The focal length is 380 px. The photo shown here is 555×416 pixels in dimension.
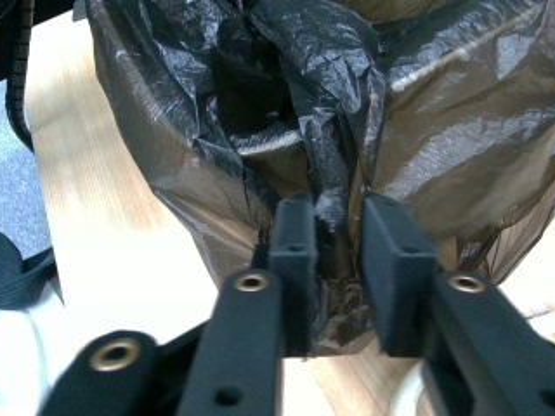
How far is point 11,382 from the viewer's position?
10.36 inches

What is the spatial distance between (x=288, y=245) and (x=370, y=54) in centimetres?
5.5

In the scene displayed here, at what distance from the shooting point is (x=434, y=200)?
0.367ft

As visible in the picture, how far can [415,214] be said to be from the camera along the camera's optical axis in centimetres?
11.2

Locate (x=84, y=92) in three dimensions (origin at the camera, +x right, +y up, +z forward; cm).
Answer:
(-18.5, 11.1, 37.1)

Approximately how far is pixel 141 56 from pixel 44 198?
0.24 metres

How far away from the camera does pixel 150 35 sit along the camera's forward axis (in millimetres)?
124

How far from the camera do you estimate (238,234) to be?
0.426 feet

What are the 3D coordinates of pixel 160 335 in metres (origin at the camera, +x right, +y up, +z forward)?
(-0.069, -0.075, 0.225)

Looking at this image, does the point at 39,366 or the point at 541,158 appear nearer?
the point at 541,158

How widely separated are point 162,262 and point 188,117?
6.52 inches

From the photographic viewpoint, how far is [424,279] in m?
0.07

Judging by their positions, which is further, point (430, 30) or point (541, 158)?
point (541, 158)

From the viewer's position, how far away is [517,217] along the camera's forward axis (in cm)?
14.3

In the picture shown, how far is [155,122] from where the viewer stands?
0.11 meters

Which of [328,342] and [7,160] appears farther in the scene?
[7,160]

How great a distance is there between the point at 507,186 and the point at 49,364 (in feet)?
0.99
